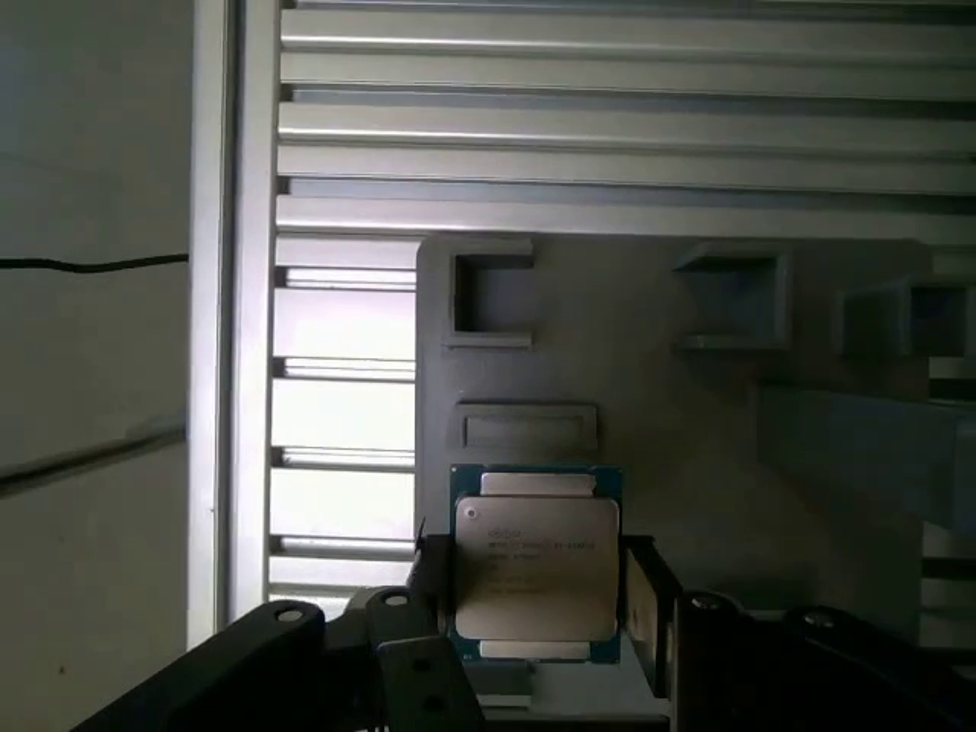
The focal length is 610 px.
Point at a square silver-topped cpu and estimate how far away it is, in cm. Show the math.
Location: (537, 568)
Edge pixels: (456, 568), (618, 568)
Apparent size = 618 - 456 = 162 px
Actual size ≈ 4.2 cm
Distance from the camera = focal length * actual size / apparent size = 610 * 4.2 / 162 = 15.8 cm
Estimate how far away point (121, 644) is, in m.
1.142
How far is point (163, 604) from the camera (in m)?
1.135
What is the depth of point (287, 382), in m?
0.264
